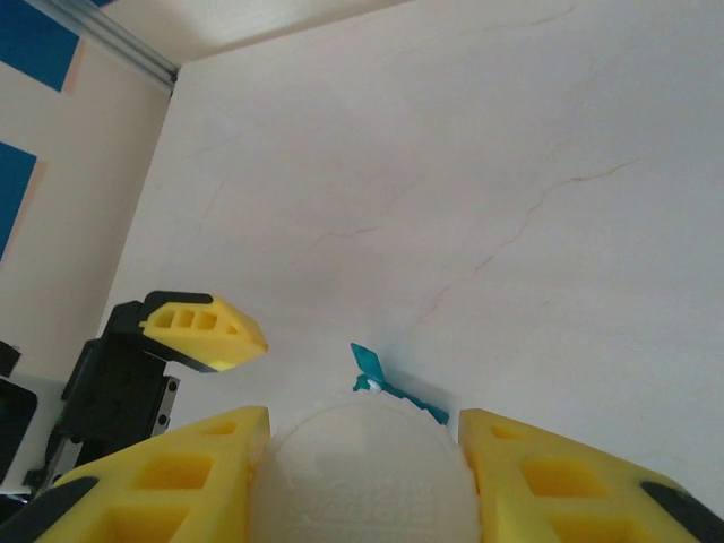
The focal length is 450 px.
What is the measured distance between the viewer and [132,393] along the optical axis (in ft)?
0.783

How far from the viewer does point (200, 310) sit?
0.225 meters

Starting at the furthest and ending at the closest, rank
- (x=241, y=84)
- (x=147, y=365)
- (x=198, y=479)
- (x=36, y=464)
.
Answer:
(x=241, y=84)
(x=147, y=365)
(x=36, y=464)
(x=198, y=479)

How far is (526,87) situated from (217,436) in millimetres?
426

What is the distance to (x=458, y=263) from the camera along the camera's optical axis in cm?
40.0

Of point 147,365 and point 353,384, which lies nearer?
point 147,365

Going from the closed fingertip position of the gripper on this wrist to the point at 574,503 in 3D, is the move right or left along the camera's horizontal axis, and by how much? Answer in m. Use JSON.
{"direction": "right", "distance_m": 0.028}

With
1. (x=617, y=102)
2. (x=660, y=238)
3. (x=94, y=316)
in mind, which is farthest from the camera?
(x=94, y=316)

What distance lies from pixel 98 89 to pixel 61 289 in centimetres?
33.3

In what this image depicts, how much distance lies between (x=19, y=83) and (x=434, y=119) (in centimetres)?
61.0

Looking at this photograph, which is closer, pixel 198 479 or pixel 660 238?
pixel 198 479

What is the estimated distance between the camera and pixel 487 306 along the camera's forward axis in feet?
1.234

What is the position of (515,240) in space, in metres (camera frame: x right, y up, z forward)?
(0.133, 0.026, 0.378)

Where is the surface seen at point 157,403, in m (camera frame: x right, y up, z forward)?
(-0.114, -0.074, 0.249)

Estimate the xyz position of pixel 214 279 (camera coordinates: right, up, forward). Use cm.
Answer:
(-18.7, -1.1, 57.1)

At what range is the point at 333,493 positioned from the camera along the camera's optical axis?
75mm

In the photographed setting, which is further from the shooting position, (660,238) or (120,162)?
(120,162)

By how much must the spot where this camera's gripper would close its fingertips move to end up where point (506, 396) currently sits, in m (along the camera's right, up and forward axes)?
(0.114, -0.065, 0.255)

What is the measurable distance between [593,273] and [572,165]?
0.094 meters

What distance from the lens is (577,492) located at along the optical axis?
0.072m

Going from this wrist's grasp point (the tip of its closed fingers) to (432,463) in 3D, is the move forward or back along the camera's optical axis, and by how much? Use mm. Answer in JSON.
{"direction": "back", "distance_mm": 17}

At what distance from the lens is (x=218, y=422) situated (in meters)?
0.083

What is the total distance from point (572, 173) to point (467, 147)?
0.101 meters

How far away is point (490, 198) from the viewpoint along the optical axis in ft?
1.312

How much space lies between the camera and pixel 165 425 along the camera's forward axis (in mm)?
252

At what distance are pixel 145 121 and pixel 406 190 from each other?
58.8 cm

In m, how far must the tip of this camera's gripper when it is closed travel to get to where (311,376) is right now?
0.369
